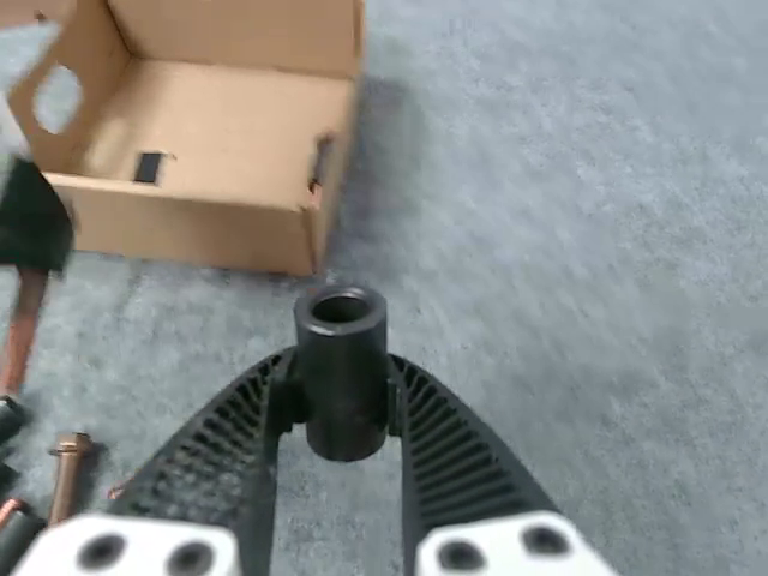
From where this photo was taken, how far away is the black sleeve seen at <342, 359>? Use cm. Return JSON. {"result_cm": 11.5}
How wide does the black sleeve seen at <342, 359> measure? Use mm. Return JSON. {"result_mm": 21}
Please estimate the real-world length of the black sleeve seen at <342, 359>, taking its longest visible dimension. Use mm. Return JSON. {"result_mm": 42}
